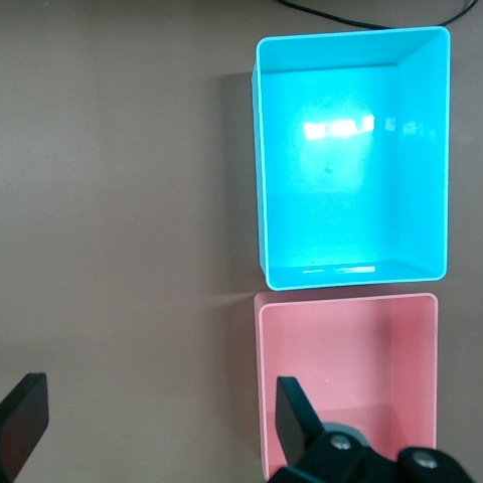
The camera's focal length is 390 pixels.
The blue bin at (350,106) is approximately 0.25 m in width.
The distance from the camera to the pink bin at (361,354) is 0.62 m.
